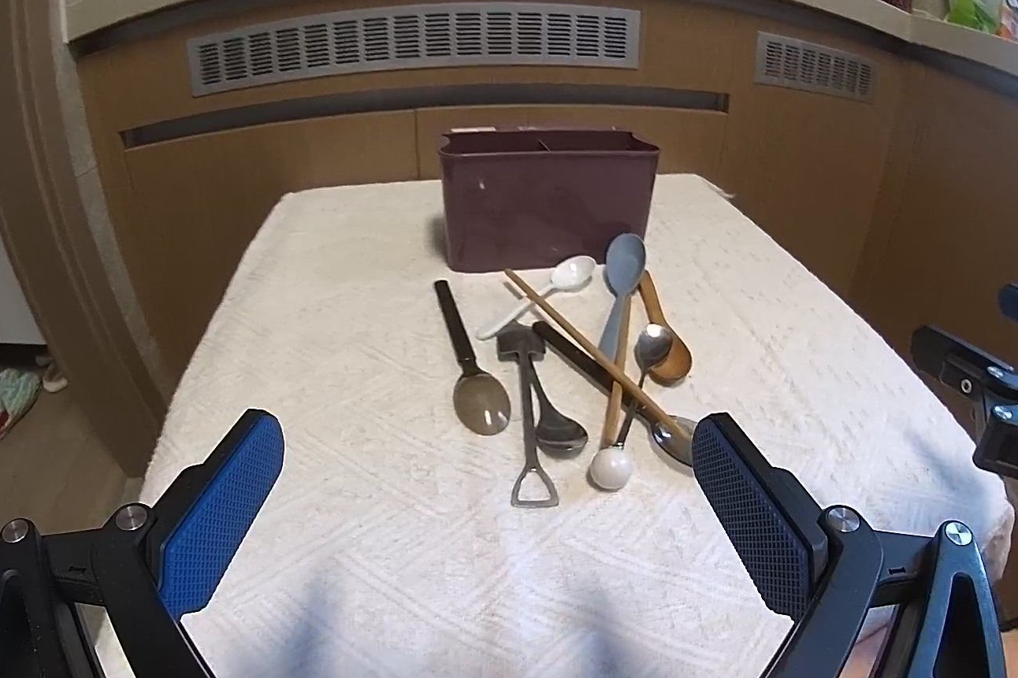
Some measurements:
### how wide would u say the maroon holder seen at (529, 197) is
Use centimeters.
17.8 cm.

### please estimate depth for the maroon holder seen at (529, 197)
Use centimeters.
38.8 cm.

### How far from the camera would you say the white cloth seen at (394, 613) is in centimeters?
16.9 cm.

